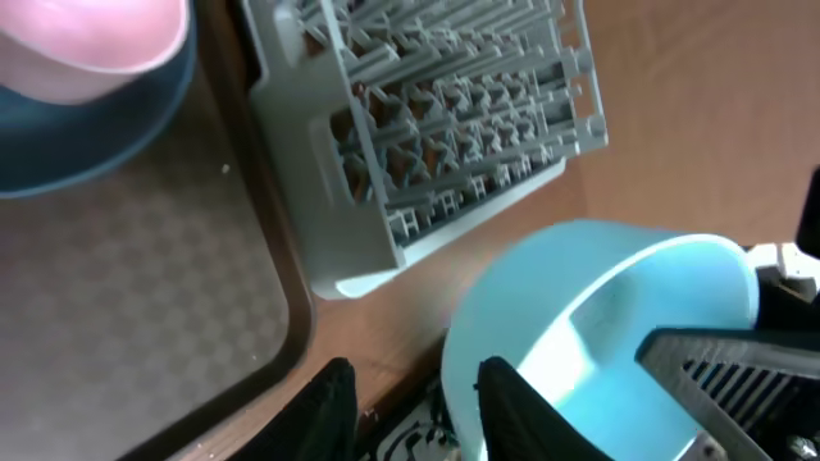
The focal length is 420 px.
Measured at the fingertips, my distance to the brown tray near (130, 295) is 216 millimeters.
